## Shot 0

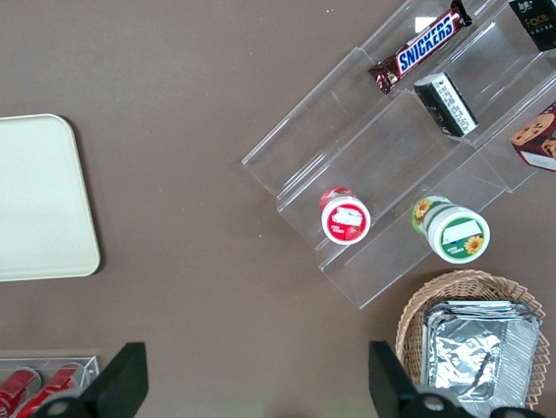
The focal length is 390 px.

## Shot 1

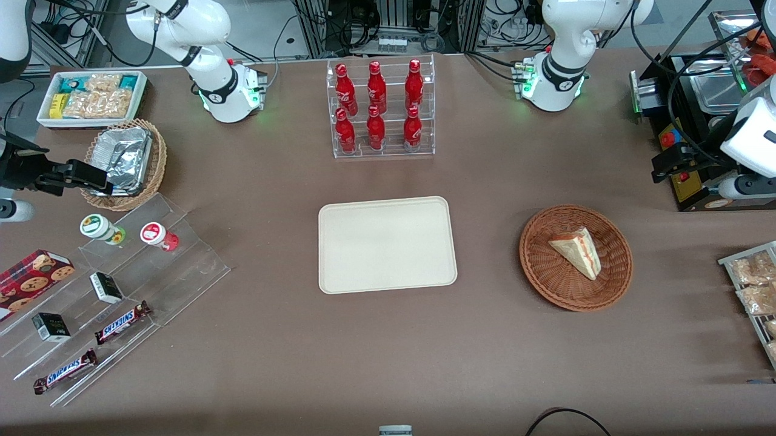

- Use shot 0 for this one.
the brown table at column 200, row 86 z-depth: 56.5 cm.
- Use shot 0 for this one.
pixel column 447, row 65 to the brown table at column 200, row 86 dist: 34.8 cm.
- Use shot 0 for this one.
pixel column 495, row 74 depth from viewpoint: 54.6 cm.
